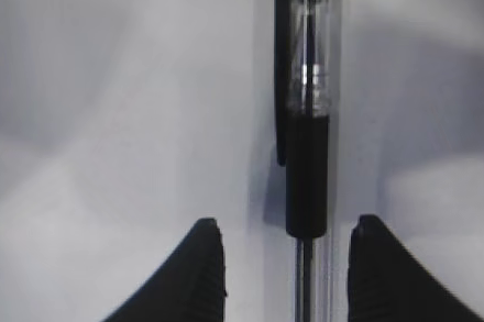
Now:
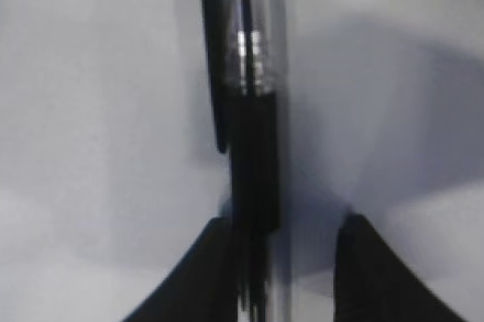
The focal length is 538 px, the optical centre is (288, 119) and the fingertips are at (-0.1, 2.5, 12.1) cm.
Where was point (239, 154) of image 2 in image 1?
[294, 167]
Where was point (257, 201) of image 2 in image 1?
[309, 207]
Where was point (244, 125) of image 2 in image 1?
[301, 142]
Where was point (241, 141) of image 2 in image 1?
[297, 156]
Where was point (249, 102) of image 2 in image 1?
[307, 123]
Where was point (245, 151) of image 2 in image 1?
[300, 164]
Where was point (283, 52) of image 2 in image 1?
[337, 78]
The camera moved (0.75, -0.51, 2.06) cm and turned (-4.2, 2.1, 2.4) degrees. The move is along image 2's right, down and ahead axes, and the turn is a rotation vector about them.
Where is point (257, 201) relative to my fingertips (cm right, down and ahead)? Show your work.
In image 1: (309, 207)
Lens distortion: small
Corrected for the turn = (309, 207) rotated by (4.2, -2.1, -2.4) degrees = (292, 166)
Parallax in x = 292 - 257 = 35 px
Pixels from centre = 292 - 288 = 4 px
Depth = (focal length × move right - pixels from centre × move ahead) / parallax = (538 × 0.75 - 4 × 2.06) / 35 = (403.5 - 8.24) / 35 = 395.26 / 35 = 11.3 cm
Right of the camera = (x - centre x) × depth / focal length = (257 - 288) × 11.3 / 538 = -0.7 cm
Down from the camera = (y - centre y) × depth / focal length = (201 - 119) × 11.3 / 538 = 1.7 cm
From the fingertips = (right, down, depth) - fingertips = (-0.7, 1.7, 11.3) - (-0.1, 2.5, 12.1) = (-0.6, -0.8, -0.8) cm
Between the fingers? maybe
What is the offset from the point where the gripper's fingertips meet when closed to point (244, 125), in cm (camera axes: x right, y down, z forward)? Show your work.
In image 1: (301, 142)
Lens distortion: small
Corrected for the turn = (301, 142) rotated by (4.2, -2.1, -2.4) degrees = (281, 102)
Parallax in x = 281 - 244 = 37 px
Pixels from centre = 281 - 288 = -7 px
Depth = (focal length × move right - pixels from centre × move ahead) / parallax = (538 × 0.75 - (-7) × 2.06) / 37 = (403.5 - (-14.42)) / 37 = 417.92 / 37 = 11.3 cm
Right of the camera = (x - centre x) × depth / focal length = (244 - 288) × 11.3 / 538 = -0.9 cm
Down from the camera = (y - centre y) × depth / focal length = (125 - 119) × 11.3 / 538 = 0.1 cm
From the fingertips = (right, down, depth) - fingertips = (-0.9, 0.1, 11.3) - (-0.1, 2.5, 12.1) = (-0.8, -2.4, -0.8) cm
Between the fingers? no
